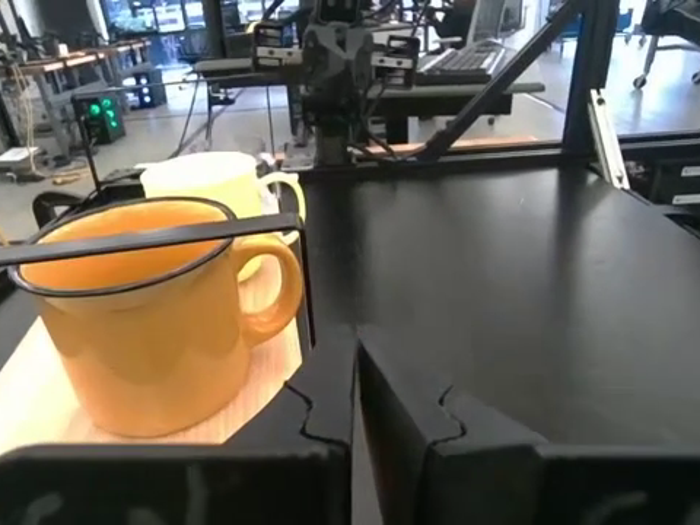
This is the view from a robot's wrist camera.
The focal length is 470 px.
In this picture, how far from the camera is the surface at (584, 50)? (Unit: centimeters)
Approx. 66.7 cm.
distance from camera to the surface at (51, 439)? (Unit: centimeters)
Approx. 25.1 cm.
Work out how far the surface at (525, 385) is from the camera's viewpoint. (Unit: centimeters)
Approx. 33.9 cm.
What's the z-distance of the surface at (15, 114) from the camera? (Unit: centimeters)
Approx. 397.2 cm.
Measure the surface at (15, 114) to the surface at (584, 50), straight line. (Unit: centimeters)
Approx. 479.6 cm.
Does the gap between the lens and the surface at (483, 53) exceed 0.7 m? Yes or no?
Yes.
